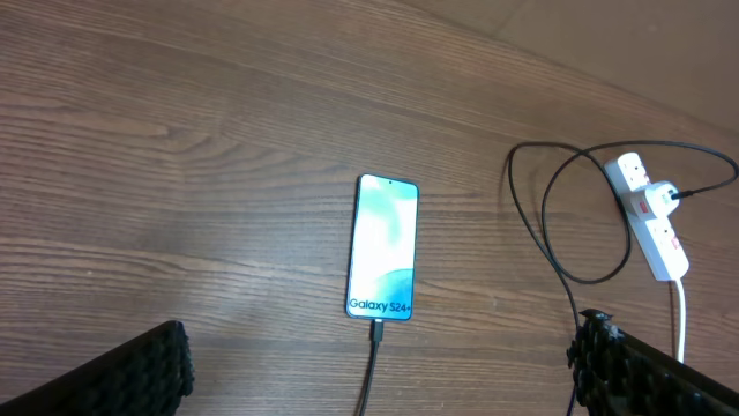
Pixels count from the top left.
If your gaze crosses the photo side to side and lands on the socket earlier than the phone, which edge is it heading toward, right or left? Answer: left
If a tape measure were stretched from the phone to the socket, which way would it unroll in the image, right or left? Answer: right
